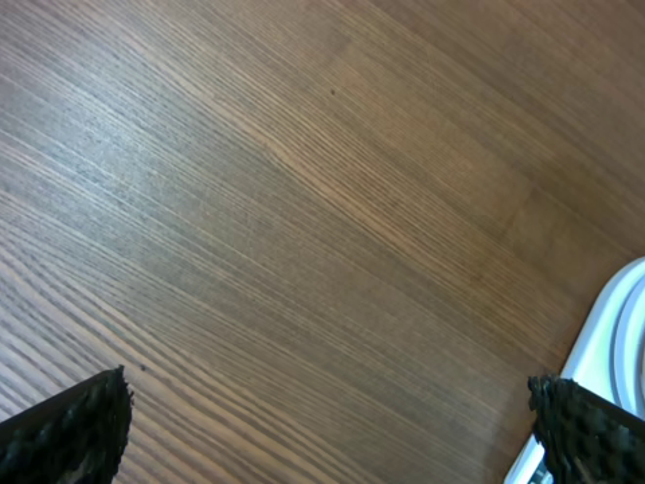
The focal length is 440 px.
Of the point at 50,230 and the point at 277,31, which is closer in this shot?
the point at 50,230

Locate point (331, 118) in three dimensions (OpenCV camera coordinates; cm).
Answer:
(0.6, -7.9, 28.1)

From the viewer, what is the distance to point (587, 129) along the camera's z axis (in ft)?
1.05

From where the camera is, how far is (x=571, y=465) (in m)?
0.08

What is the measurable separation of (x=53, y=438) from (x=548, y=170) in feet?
1.07

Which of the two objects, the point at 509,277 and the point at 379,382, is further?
the point at 509,277

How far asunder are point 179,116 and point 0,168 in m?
0.10

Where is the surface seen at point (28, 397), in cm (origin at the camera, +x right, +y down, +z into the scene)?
(-15.3, 8.1, 23.2)

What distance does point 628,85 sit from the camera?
33.1 cm

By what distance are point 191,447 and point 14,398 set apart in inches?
3.70

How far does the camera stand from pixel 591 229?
310mm

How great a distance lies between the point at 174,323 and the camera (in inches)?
9.83

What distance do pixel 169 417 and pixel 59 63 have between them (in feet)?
0.68

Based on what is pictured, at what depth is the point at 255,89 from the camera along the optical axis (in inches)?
10.75

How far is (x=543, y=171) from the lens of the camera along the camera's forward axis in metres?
0.31

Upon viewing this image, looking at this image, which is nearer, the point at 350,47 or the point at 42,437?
the point at 42,437

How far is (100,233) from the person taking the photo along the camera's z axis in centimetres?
24.7

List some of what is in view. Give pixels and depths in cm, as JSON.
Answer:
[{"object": "scale", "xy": [599, 366], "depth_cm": 27.4}]
